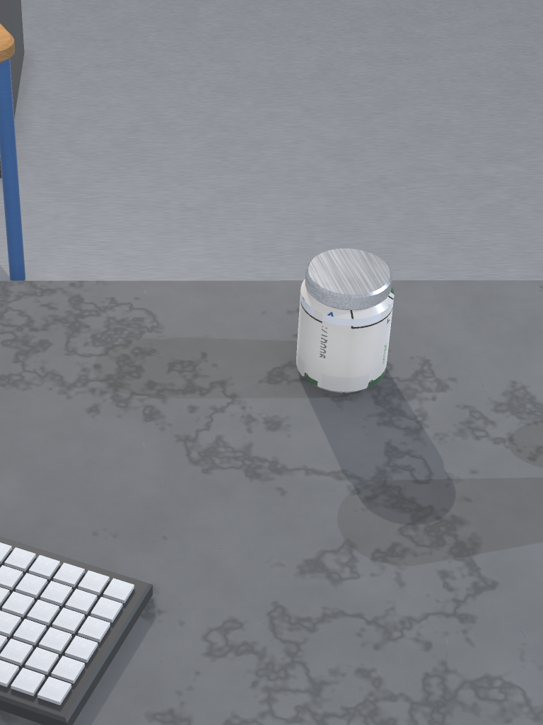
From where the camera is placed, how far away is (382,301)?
1194 mm

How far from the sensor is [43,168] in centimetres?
300.4

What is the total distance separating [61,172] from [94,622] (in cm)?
208.6

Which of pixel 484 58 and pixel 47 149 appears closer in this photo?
pixel 47 149

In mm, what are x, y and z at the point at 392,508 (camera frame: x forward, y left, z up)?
(1132, -91, -110)

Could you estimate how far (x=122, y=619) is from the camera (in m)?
1.014

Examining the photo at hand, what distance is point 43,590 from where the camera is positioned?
1032 mm

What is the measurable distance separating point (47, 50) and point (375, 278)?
2.386m

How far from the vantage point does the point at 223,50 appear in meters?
3.453

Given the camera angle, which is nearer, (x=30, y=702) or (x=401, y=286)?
(x=30, y=702)

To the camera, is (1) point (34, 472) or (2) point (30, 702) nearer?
(2) point (30, 702)

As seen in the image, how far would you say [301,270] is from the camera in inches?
108.45

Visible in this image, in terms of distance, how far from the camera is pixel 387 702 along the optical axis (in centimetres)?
98.5

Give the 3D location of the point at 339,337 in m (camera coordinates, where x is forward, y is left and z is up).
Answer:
(1.198, -0.054, 0.020)

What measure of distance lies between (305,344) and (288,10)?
255.4 centimetres

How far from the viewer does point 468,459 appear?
1.180 metres

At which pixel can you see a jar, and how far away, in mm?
(344, 320), 1187 mm

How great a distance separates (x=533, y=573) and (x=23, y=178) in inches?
81.62
